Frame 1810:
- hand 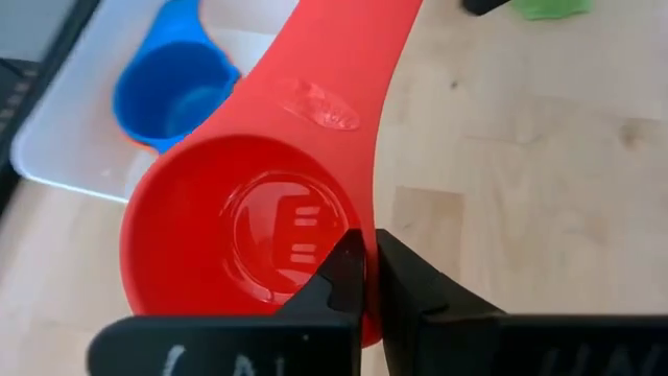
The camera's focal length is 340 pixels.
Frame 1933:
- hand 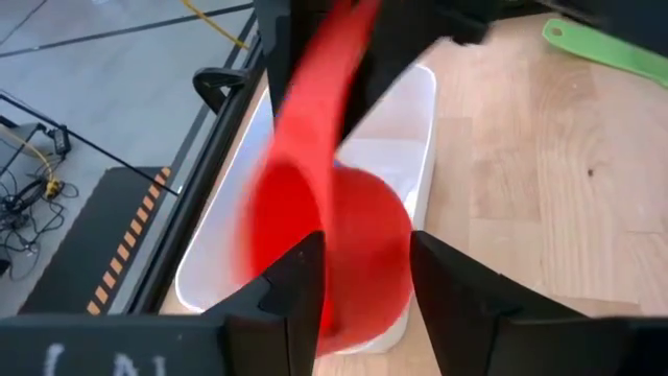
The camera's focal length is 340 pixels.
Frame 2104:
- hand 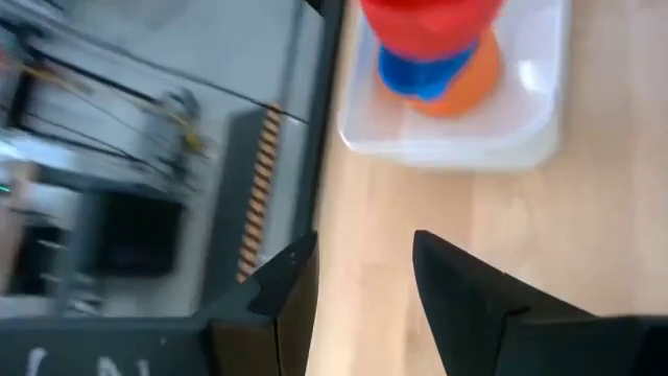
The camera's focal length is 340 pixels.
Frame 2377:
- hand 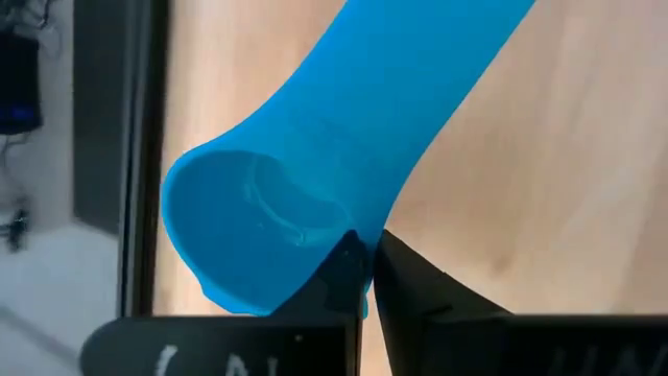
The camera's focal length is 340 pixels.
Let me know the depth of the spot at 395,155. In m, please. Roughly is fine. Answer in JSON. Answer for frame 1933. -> {"estimate_m": 0.30}
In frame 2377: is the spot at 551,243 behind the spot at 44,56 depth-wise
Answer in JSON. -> {"estimate": false}
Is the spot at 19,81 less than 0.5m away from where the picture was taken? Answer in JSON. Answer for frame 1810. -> {"estimate": true}
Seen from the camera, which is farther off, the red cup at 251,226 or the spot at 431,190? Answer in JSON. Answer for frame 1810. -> {"estimate": "spot at 431,190"}
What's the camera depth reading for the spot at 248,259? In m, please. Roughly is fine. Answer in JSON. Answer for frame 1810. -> {"estimate_m": 0.12}
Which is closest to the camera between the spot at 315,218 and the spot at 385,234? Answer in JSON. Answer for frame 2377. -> {"estimate": "spot at 385,234"}
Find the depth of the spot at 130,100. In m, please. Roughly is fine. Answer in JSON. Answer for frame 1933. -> {"estimate_m": 2.17}
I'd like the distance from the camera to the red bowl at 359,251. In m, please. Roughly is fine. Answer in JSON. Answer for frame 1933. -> {"estimate_m": 0.10}
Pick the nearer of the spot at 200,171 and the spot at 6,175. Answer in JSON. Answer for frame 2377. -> {"estimate": "spot at 200,171"}
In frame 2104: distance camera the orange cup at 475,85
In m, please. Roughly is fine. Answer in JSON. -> {"estimate_m": 0.24}
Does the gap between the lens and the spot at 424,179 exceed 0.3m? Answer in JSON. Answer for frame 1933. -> {"estimate": false}
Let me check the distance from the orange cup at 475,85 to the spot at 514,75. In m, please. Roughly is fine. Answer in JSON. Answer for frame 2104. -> {"estimate_m": 0.04}
